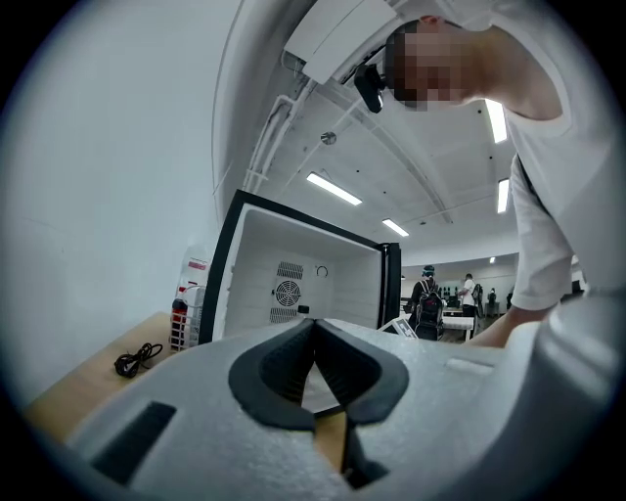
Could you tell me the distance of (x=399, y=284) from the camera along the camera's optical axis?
371 millimetres

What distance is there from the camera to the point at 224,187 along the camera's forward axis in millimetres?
2337

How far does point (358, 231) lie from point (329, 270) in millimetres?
5329

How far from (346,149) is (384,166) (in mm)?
909

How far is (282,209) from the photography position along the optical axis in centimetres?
27.8

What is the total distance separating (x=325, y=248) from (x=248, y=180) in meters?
2.653

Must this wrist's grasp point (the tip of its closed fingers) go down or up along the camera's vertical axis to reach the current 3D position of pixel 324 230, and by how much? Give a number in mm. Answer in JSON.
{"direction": "up", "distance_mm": 94}

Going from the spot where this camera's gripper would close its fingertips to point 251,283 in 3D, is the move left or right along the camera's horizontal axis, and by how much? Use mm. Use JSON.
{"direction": "left", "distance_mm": 192}

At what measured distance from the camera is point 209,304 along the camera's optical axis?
18.7 cm

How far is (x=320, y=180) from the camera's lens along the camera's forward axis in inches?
94.44

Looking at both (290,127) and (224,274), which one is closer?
(224,274)

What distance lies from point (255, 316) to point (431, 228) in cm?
604.3

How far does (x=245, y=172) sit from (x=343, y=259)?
3.401 m

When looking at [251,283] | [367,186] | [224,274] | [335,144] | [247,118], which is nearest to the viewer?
[224,274]

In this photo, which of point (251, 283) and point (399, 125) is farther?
point (399, 125)

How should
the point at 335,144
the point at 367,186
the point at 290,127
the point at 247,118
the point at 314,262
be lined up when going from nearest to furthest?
the point at 314,262, the point at 247,118, the point at 290,127, the point at 335,144, the point at 367,186

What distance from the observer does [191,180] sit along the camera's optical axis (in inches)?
36.71

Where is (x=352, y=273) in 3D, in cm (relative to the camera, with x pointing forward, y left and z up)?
(48.2, -13.1, -8.3)

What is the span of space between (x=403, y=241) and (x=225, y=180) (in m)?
5.835

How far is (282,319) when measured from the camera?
441 mm

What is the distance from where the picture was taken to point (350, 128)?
2.048 m

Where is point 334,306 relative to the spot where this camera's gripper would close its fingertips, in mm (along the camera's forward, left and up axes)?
(406, -67, -159)

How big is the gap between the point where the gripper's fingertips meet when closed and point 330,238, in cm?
24.9

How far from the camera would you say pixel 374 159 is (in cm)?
260.6

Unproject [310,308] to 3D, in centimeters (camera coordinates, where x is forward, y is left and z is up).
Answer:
(49.9, 1.1, -21.2)

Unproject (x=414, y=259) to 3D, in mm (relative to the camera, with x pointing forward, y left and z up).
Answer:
(4891, -3764, -412)

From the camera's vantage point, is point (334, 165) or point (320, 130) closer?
point (320, 130)
